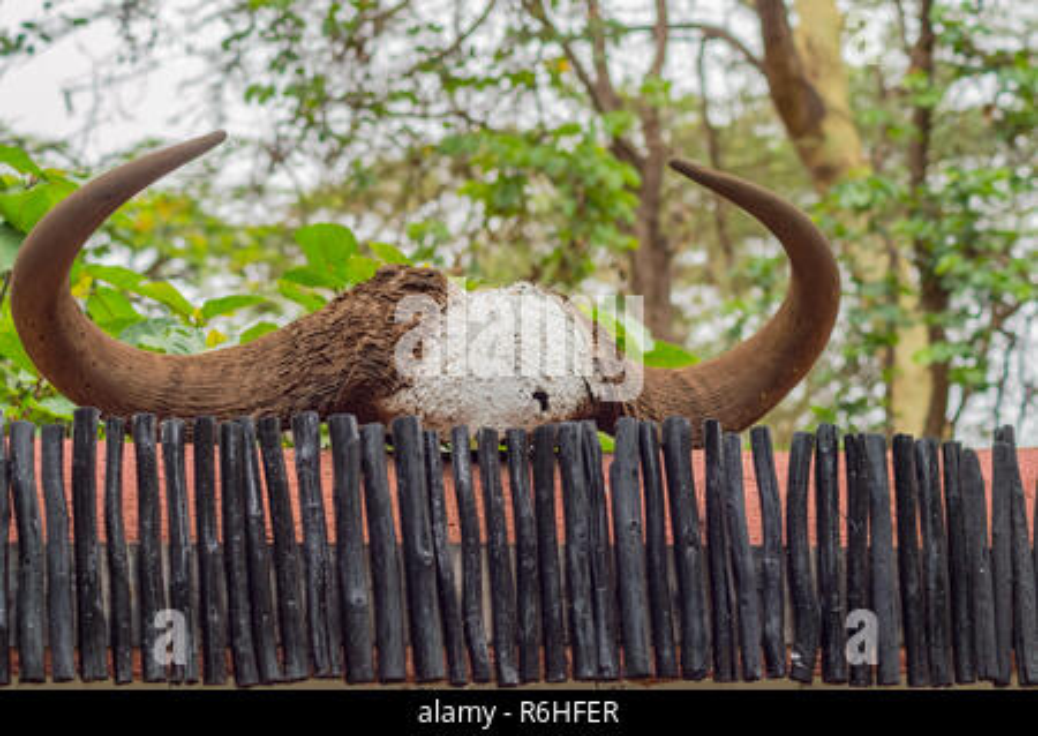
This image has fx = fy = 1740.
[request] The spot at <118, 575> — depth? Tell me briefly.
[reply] Roughly 1.80 m from the viewpoint.
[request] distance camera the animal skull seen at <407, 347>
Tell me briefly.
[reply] Looks like 1.95 m.
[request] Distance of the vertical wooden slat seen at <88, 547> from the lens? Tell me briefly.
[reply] Somewhere near 1.80 m.
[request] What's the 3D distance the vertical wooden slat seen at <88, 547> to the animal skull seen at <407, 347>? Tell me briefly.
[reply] Close to 0.41 m.
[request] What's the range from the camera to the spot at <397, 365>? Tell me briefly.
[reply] It's 1.95 m away.
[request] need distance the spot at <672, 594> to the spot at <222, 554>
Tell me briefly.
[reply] Around 0.48 m.
